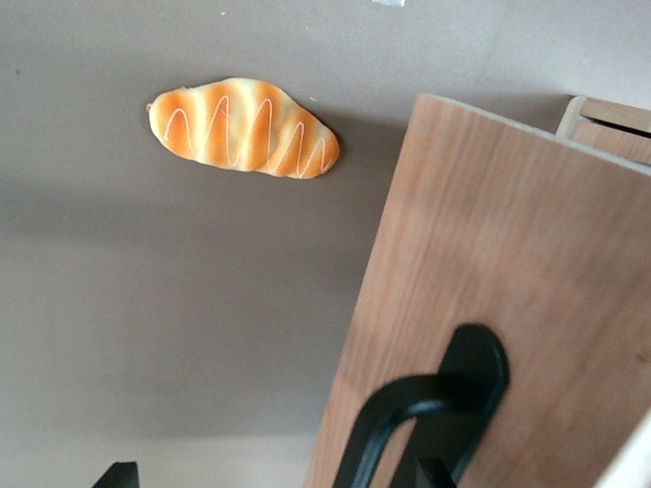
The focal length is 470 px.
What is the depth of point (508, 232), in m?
0.151
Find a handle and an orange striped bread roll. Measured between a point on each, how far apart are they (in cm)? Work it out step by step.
Handle: pixel (372, 425), depth ≈ 15.1 cm
Orange striped bread roll: pixel (244, 126), depth ≈ 31.0 cm
Gap across the image ≈ 16.5 cm
Depth gap = 31.0 - 15.1 = 15.9 cm
Distance = √(gap across the image² + depth gap²) = √(16.5² + 15.9²) = 22.9 cm
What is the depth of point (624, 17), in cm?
37.4
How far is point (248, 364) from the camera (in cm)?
45.9
